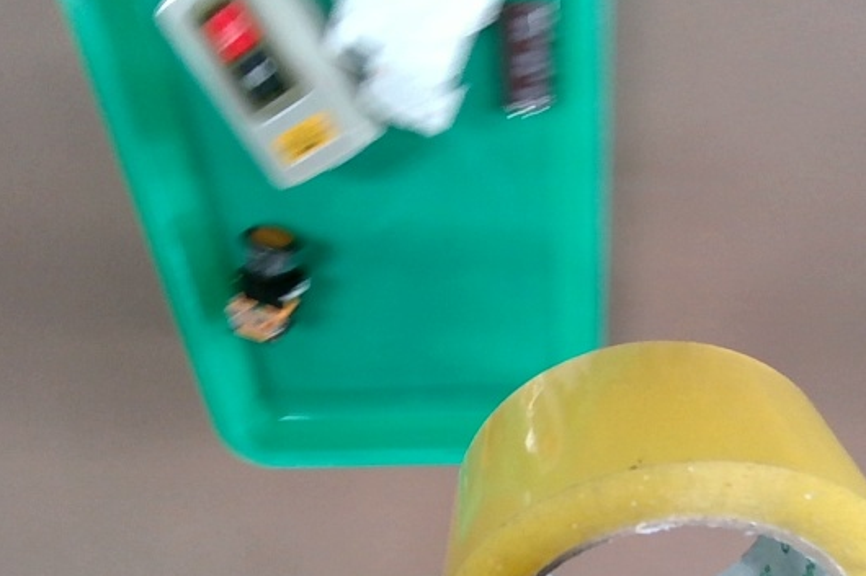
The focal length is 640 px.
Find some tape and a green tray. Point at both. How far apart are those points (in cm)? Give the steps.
Tape: pixel (646, 438), depth ~ 12.4 cm
Green tray: pixel (456, 245), depth ~ 39.0 cm
Gap across the image ~ 11.2 cm
Depth gap = 39.0 - 12.4 = 26.6 cm
Straight-line distance = sqrt(gap across the image**2 + depth gap**2) = sqrt(11.2**2 + 26.6**2) = 28.9 cm
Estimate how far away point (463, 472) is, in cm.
16.3
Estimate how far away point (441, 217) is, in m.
0.38
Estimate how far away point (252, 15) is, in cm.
28.6
